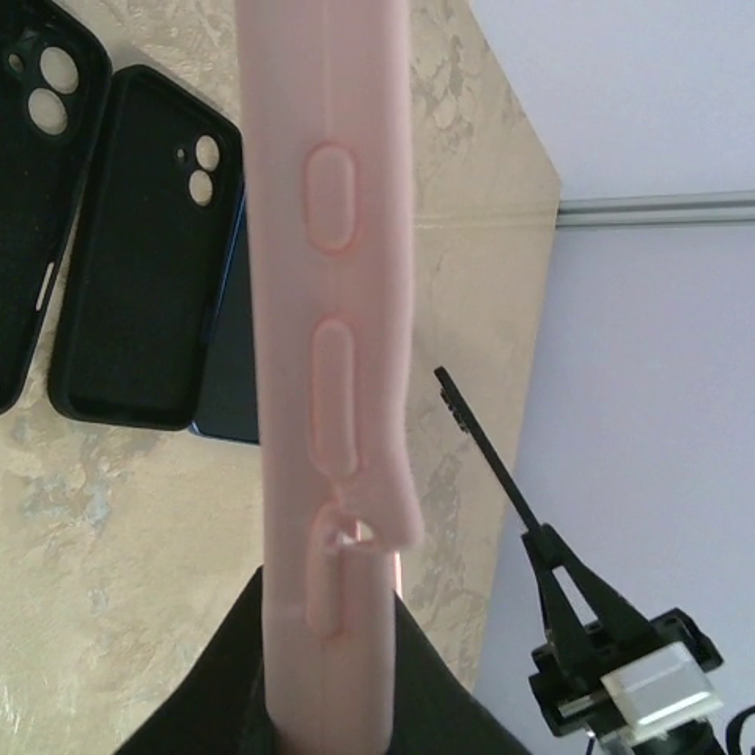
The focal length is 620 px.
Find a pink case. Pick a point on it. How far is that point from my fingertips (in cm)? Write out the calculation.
Where the fingertips would meet: pixel (318, 597), depth ≈ 9.5 cm
Pink case: pixel (324, 63), depth ≈ 4.3 cm
Forward = object depth − fingertip depth = 4.3 − 9.5 = -5.2 cm
Right of the fingertips ≈ 0.0 cm
Down from the fingertips ≈ -5.6 cm
Total distance = √(forward² + right² + down²) = √((-5.2)² + 0.0² + (-5.6)²) = 7.6 cm
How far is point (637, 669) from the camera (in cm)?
28.6
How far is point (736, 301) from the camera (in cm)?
69.9
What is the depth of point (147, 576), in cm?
29.8
